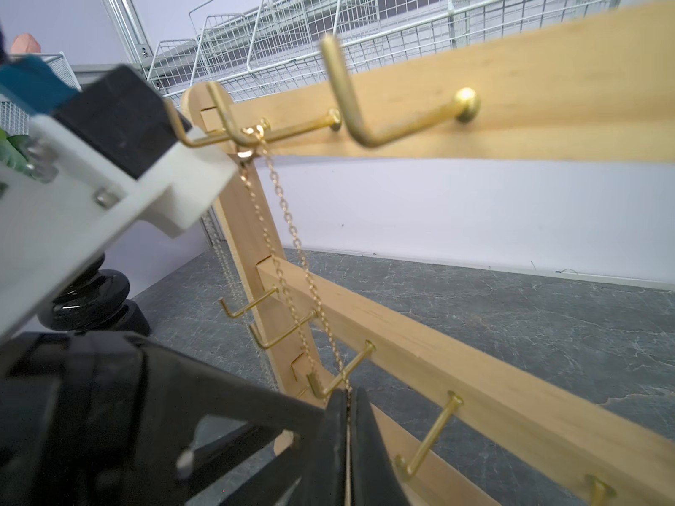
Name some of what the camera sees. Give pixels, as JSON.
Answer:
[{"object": "gold necklace", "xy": [296, 241]}]

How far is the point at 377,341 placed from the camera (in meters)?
0.119

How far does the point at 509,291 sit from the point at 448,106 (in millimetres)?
398

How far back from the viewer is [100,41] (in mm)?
540

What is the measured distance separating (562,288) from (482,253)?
119 millimetres

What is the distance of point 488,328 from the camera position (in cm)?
34.3

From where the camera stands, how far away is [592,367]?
278mm

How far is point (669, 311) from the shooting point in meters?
0.310

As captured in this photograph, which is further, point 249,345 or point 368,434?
point 249,345

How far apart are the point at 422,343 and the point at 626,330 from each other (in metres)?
0.348

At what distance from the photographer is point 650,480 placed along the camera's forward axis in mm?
69

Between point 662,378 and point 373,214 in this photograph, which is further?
point 373,214

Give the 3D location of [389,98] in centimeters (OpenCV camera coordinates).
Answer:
(1.3, -3.7, 7.1)

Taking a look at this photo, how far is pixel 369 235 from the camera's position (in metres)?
0.553

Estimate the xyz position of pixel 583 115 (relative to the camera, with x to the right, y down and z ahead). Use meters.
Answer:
(0.045, -0.023, 0.049)

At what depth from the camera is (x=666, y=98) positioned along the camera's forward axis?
42mm

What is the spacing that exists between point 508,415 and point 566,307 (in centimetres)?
34.7

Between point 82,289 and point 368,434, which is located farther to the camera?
point 82,289
